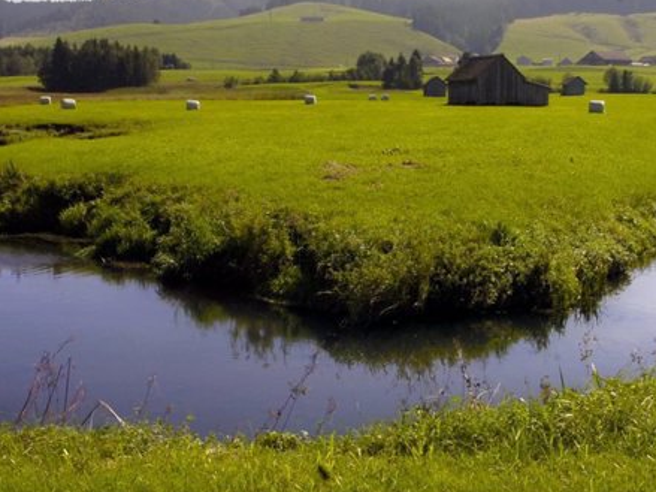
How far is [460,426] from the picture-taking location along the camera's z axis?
12.4m

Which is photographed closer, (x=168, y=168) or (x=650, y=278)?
(x=650, y=278)

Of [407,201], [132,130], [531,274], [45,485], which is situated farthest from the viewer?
[132,130]

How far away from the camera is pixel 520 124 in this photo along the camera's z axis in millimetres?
57331

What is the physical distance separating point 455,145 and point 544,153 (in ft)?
15.5

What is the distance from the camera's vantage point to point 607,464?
10.5 m

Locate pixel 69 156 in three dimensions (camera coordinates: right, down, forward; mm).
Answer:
(-12561, -4361, 42108)

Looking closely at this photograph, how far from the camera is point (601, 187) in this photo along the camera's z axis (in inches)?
1347

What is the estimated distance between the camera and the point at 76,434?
13.2 metres

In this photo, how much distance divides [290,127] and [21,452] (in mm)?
45040

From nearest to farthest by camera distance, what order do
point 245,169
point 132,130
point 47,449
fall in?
point 47,449 → point 245,169 → point 132,130

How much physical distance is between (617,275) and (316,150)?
19292mm

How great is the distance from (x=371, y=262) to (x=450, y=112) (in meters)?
48.5

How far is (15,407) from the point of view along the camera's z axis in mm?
17437

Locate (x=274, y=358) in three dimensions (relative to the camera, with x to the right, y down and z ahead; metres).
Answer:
(-1.30, 2.71, 21.05)

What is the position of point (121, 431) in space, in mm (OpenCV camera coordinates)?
(-3204, 2878, 13542)

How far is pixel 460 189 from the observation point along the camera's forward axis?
3161cm

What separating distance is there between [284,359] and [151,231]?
470 inches

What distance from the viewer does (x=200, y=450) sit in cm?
1228

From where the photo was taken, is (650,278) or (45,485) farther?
(650,278)

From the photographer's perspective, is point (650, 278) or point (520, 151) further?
point (520, 151)

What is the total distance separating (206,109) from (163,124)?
14635 millimetres

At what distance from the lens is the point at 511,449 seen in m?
11.4
